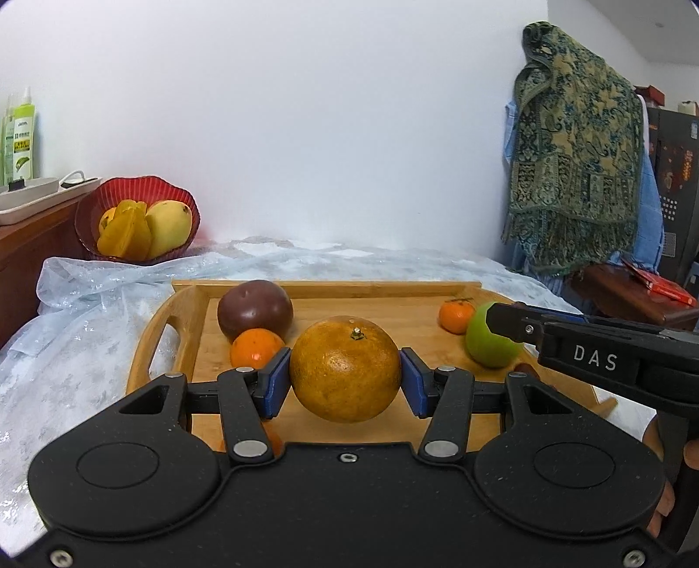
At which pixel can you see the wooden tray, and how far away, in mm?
(332, 291), 370 mm

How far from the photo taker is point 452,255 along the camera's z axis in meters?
0.71

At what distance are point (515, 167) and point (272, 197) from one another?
0.58 meters

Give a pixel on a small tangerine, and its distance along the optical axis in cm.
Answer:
[256, 348], 21.8 cm

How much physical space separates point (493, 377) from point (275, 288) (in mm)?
210

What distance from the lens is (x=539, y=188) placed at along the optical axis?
0.65 metres

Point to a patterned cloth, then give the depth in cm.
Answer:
[576,149], 63.1 cm

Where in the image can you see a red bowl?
[136,192]

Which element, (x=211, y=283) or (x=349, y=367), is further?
(x=211, y=283)

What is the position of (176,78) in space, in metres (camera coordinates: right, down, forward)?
(-0.337, -0.387, 0.489)

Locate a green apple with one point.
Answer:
(489,339)

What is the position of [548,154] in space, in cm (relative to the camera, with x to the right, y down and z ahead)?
(47.7, -28.7, 62.9)

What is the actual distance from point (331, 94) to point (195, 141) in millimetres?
287

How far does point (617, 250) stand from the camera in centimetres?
73.6

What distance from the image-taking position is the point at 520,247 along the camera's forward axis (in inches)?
27.15

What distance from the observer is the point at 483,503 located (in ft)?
0.14

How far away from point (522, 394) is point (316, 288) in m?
0.30

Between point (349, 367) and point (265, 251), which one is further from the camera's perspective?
point (265, 251)

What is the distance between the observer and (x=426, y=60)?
0.59 metres

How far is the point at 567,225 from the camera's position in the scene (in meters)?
0.68

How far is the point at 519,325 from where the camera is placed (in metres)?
0.16

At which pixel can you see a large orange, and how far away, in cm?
(345, 369), 12.5 cm
